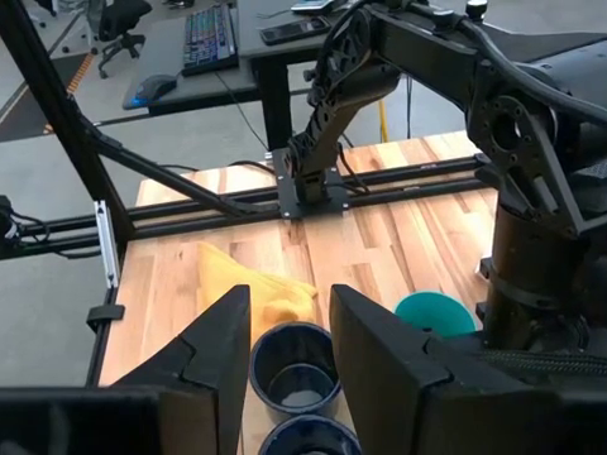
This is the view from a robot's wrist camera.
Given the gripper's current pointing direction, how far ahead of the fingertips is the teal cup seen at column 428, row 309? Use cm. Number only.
27.4
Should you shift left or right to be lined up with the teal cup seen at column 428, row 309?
right
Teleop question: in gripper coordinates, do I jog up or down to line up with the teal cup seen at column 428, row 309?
down
